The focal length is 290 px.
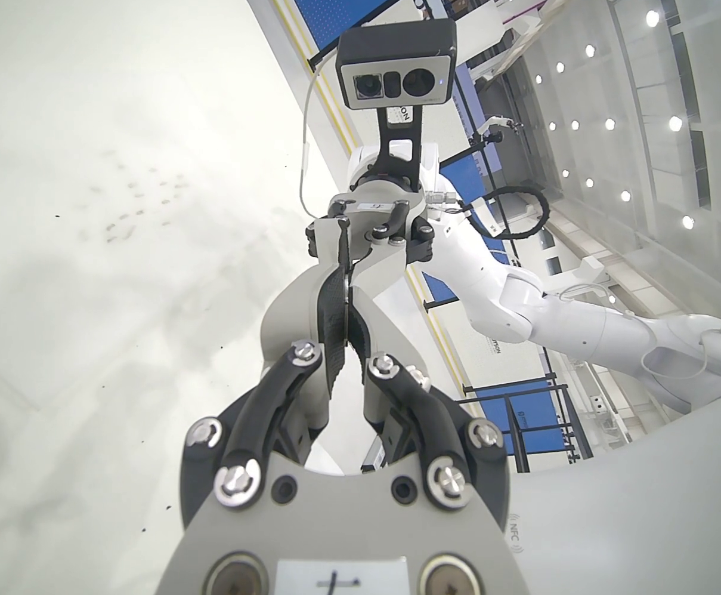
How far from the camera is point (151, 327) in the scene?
0.219 meters

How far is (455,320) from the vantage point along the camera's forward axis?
3769mm

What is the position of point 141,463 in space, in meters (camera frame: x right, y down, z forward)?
(-0.157, 0.119, 0.191)

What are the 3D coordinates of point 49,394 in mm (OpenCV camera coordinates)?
(-189, 59, 154)

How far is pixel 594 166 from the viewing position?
5225mm

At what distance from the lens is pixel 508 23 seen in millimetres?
4415

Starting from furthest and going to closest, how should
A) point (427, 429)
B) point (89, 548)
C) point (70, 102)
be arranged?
1. point (70, 102)
2. point (89, 548)
3. point (427, 429)

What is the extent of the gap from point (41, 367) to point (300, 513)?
20.6cm

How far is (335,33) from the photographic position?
7.630 feet

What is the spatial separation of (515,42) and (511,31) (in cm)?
21.8

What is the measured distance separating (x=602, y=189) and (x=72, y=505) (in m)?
7.288

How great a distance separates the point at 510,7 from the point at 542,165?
303.0cm

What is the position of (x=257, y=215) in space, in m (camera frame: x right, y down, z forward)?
(-0.136, -0.109, 0.370)

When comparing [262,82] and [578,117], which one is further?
[578,117]

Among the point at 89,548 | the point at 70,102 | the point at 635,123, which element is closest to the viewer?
the point at 89,548

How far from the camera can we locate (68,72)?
193 mm

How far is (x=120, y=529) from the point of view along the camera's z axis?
0.555ft

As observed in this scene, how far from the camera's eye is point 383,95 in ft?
0.547

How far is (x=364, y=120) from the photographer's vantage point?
2.628 m

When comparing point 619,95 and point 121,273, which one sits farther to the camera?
point 619,95

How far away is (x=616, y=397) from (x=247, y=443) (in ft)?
21.279

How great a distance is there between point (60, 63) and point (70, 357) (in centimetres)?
23.3

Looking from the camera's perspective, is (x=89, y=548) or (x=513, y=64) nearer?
(x=89, y=548)
